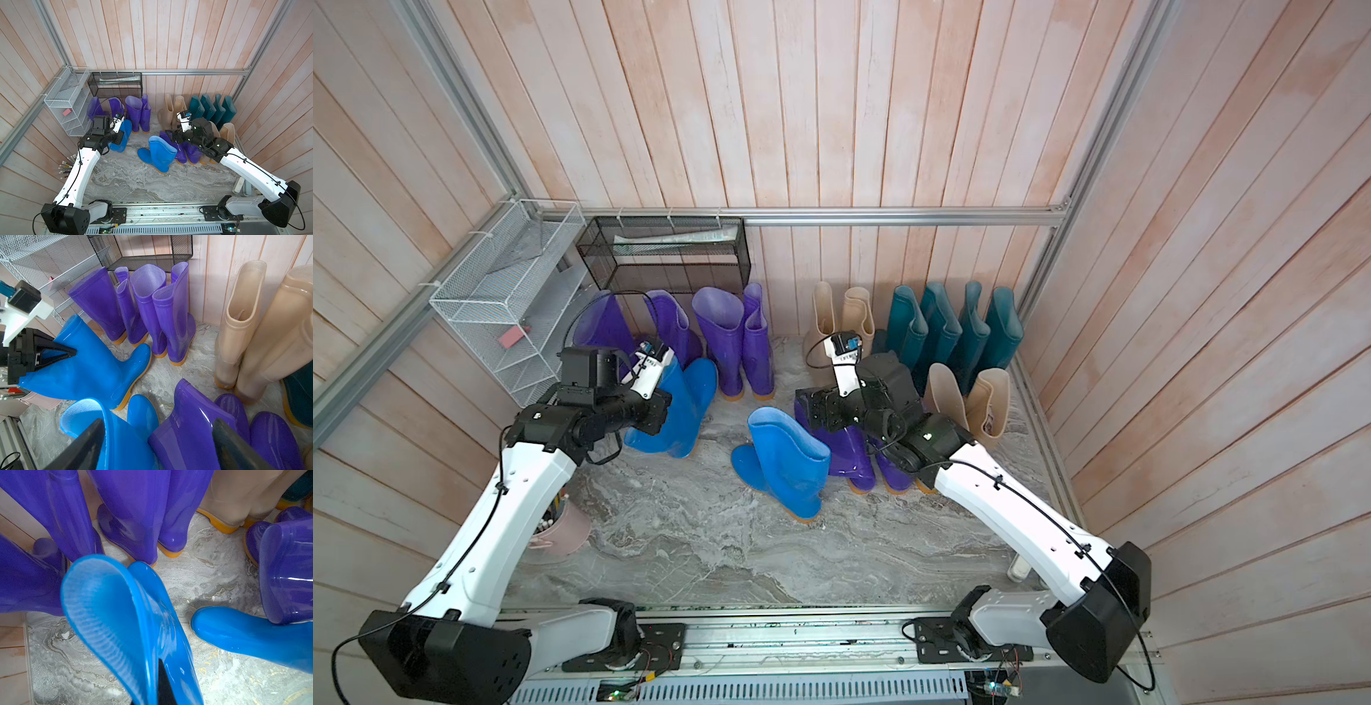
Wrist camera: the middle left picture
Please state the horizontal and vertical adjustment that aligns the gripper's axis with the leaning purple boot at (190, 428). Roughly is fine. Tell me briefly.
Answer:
58 mm right and 148 mm down to line up with the leaning purple boot at (190, 428).
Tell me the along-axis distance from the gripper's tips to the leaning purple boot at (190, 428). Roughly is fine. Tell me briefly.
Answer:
101 mm more.
